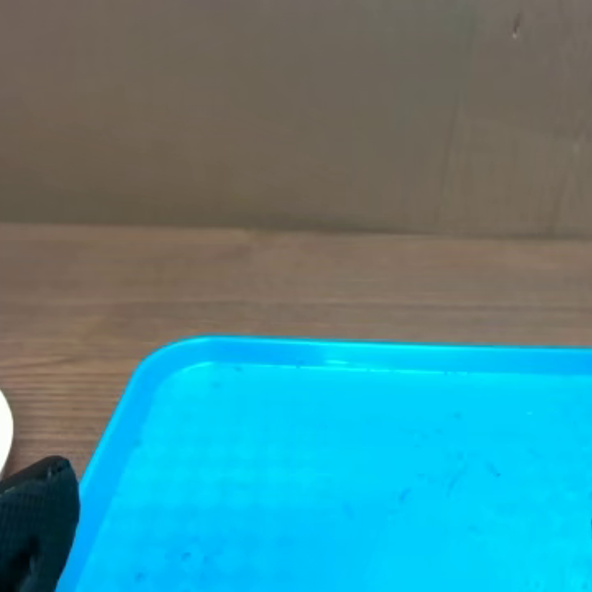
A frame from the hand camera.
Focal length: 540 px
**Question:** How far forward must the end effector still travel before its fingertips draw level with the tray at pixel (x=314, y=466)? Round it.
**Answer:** 16cm

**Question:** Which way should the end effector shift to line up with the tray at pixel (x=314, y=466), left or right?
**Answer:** Left

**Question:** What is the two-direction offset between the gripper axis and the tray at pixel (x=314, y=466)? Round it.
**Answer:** Left by 1cm; down by 15cm

